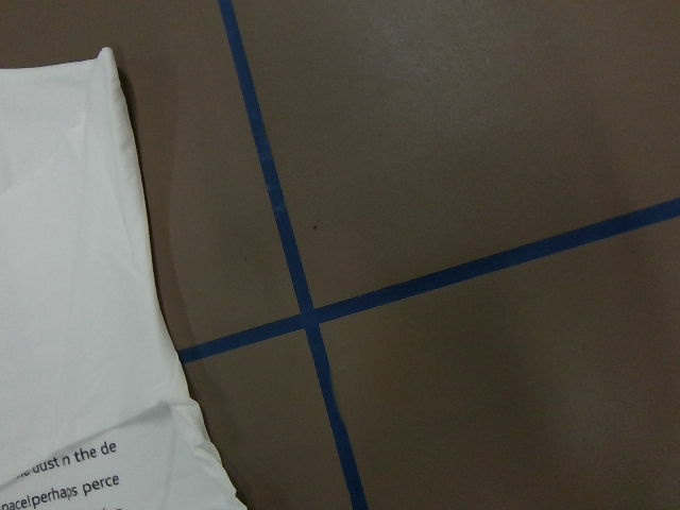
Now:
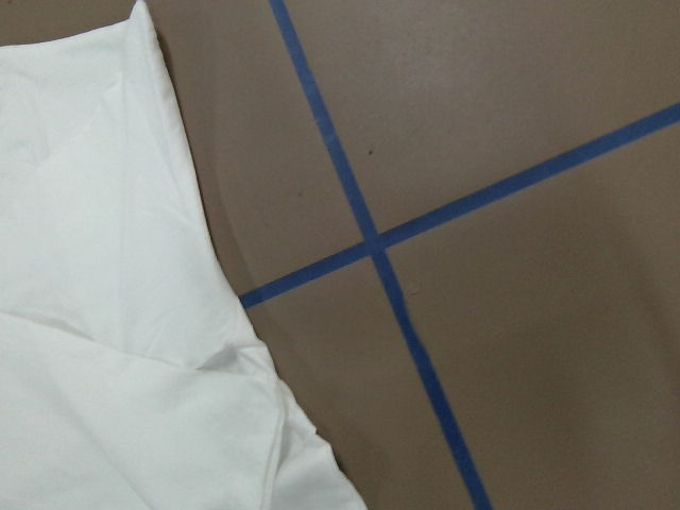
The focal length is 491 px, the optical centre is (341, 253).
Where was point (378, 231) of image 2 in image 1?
[314, 305]
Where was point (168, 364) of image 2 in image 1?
[105, 410]
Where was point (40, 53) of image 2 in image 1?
[9, 81]
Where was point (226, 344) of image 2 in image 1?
[160, 400]
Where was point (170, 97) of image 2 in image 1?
[129, 147]
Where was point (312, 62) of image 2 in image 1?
[269, 129]
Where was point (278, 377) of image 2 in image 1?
[206, 437]
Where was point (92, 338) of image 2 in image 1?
[37, 373]
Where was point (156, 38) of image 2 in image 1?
[120, 86]
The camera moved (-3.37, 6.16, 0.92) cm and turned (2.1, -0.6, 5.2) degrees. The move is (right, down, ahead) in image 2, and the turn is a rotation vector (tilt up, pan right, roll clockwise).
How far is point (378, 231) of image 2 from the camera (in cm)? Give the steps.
In image 1: (314, 305)
Lens distortion: small
Without the rotation = (314, 305) rotated by (-2.1, 0.6, -5.2) degrees = (325, 325)
Shift in y = 325 − 231 = 94 px
Pixels from centre = 325 − 253 = 72 px
Depth = (focal length × move down − pixels from centre × move ahead) / shift = (491 × 6.16 − 72 × 0.92) / 94 = (3024.56 − 66.24) / 94 = 2958.32 / 94 = 31.5 cm
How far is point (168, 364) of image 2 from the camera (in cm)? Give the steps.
In image 1: (105, 410)
Lens distortion: small
Without the rotation = (105, 410) rotated by (-2.1, 0.6, -5.2) degrees = (124, 450)
Shift in y = 450 − 364 = 86 px
Pixels from centre = 450 − 253 = 197 px
Depth = (focal length × move down − pixels from centre × move ahead) / shift = (491 × 6.16 − 197 × 0.92) / 86 = (3024.56 − 181.24) / 86 = 2843.32 / 86 = 33.1 cm
